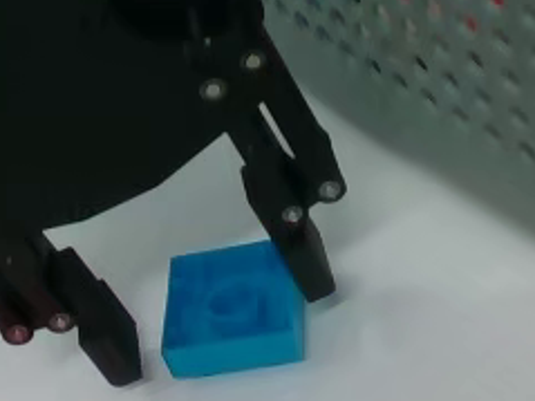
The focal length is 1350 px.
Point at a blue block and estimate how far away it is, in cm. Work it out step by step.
Position in the image: (236, 305)
Endpoints: (166, 321), (302, 298)
Apparent size = sqrt((302 - 166)^2 + (321 - 298)^2) = 138 px
True size ≈ 3.3 cm
Distance from the camera = focal length * true size / apparent size = 1350 * 3.3 / 138 = 32.3 cm
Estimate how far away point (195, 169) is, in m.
0.377
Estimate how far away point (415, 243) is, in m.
0.329
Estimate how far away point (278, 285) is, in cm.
31.9
